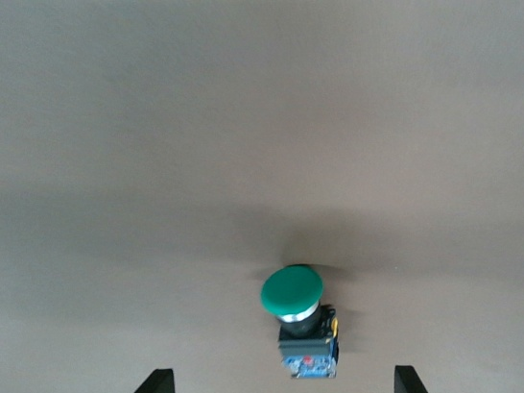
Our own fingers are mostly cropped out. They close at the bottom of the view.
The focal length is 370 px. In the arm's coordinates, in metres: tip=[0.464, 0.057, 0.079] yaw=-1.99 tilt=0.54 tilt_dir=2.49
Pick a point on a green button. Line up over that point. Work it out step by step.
Green button: pixel (295, 287)
Spot straight below the gripper: (311, 254)
Offset right in the image ≈ -0.008 m
Offset up in the image ≈ -0.012 m
Image right, in the arm's axes = (cos(yaw), sin(yaw)) = (cos(-1.99), sin(-1.99)) = (-0.407, -0.913)
Image up, in the arm's axes = (-sin(yaw), cos(yaw)) = (0.913, -0.407)
Move = offset right × image right + offset up × image up = -0.008 × (-0.407, -0.913) + (-0.012) × (0.913, -0.407) = (-0.008, 0.012) m
Target = tip + move = (0.464, 0.057) + (-0.008, 0.012) = (0.456, 0.069) m
Length of the move = √((-0.008)² + 0.012²) = 0.014 m
Lined up to begin with (within 0.02 m)? 0.014 < 0.02, so yes
